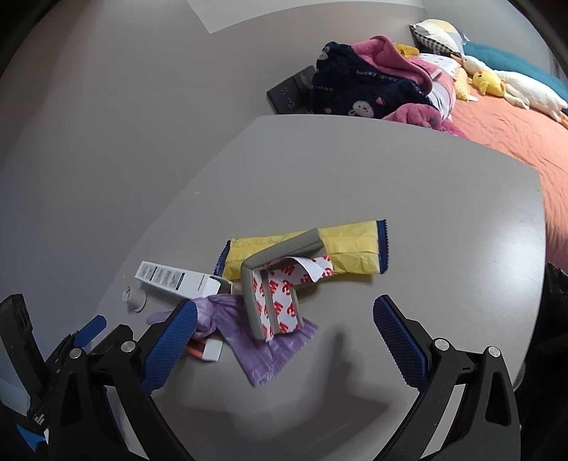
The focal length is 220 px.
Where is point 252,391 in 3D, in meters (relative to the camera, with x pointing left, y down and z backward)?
(0.024, 0.115, -0.133)

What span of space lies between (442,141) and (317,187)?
0.163 meters

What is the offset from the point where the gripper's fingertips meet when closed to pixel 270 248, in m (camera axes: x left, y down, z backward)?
(0.010, -0.030, -0.010)

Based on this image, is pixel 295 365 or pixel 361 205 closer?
pixel 295 365

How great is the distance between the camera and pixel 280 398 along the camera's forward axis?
12.4 centimetres

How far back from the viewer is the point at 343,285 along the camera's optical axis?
0.154m

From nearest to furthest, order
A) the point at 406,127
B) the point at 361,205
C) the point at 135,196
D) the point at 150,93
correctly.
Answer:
the point at 361,205 → the point at 406,127 → the point at 150,93 → the point at 135,196

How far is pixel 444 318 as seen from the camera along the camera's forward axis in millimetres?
108

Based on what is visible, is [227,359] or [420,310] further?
[227,359]

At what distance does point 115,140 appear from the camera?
239 millimetres

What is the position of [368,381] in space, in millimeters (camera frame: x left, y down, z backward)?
(-53, 91, -110)

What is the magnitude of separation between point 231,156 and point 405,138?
0.271 meters

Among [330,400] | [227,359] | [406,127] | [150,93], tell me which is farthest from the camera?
[150,93]

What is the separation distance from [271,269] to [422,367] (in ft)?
0.351

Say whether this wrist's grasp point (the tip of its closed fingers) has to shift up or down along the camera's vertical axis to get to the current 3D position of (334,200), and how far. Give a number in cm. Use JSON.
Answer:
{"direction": "up", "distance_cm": 7.2}

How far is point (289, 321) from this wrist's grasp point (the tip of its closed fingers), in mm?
23

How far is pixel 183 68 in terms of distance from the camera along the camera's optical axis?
25.7 cm

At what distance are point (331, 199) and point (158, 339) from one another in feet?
0.598

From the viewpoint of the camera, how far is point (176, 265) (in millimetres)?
247

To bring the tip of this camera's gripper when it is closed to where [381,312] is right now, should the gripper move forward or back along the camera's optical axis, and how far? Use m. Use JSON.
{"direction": "back", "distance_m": 0.029}

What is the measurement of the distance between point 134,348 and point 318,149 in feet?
0.885

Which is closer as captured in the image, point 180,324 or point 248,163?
point 180,324

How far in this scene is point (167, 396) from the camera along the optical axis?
150mm

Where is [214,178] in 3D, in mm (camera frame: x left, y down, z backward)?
(111, -96, -326)

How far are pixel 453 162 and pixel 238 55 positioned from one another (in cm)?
40.9

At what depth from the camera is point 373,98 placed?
1.064 ft

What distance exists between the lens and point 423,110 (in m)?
0.261
